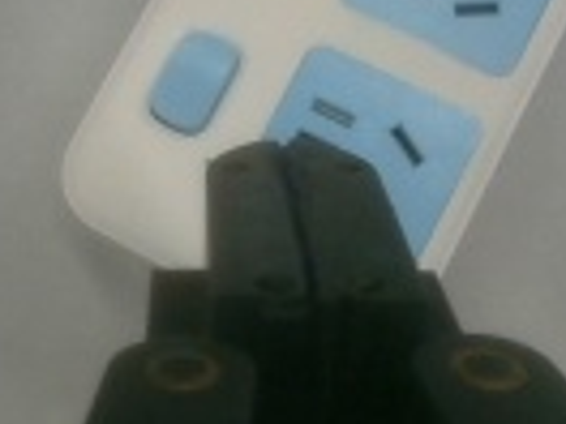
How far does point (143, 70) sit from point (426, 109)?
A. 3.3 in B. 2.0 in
B
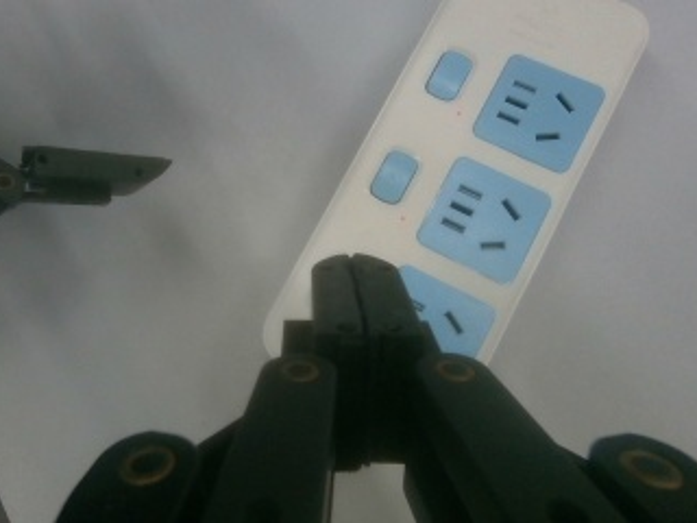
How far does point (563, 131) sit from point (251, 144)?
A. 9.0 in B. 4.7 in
B
